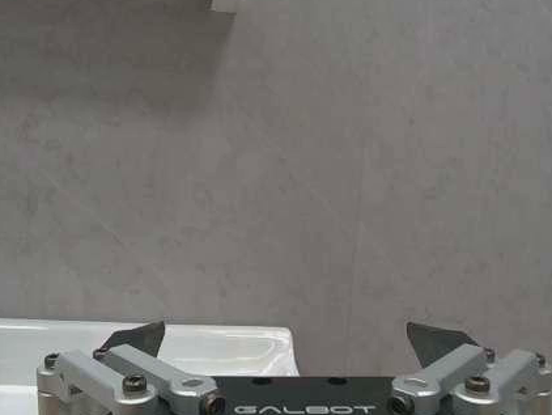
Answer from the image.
- Camera-to-point at 260,170 range? Tell me briefly.
- Looks like 23.6 in.
- what depth is the point at 38,217 at
Tell me briefly.
- Maybe 21.9 in.
- Could you estimate how far the point at 374,128 is from the camera? Tell me briefly.
- Roughly 24.4 in from the viewpoint.
- how far away is the point at 257,92 from the camera in this shot
Tell me briefly.
- It's roughly 23.3 in from the lens.
- please estimate depth for the point at 130,109
Tell me briefly.
- It's roughly 22.3 in from the lens.
- What is the distance between the camera and the point at 109,261? Tell me briefly.
- I'd estimate 22.6 in.
- How far does the point at 100,45 lie from the point of view of this shot? Tell me briefly.
- That's 21.9 in.
